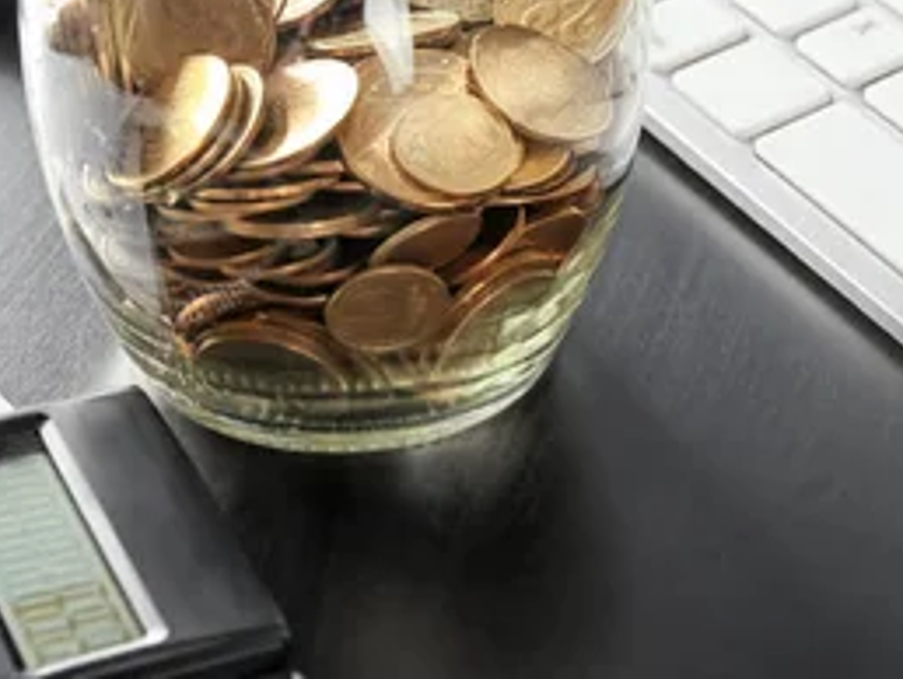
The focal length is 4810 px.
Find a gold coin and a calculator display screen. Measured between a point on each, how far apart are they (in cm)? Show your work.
Gold coin: pixel (197, 19), depth ≈ 63.1 cm
Calculator display screen: pixel (36, 554), depth ≈ 61.2 cm
Difference in the image plane ≈ 7.0 cm
Depth difference = 63.1 - 61.2 = 1.9 cm
Total distance = √(difference in the image plane² + depth difference²) = √(7.0² + 1.9²) = 7.3 cm
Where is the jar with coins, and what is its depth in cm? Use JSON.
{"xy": [334, 19], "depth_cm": 63.2}
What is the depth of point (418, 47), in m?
0.634
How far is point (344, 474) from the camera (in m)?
0.657
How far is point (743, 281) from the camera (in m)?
0.704
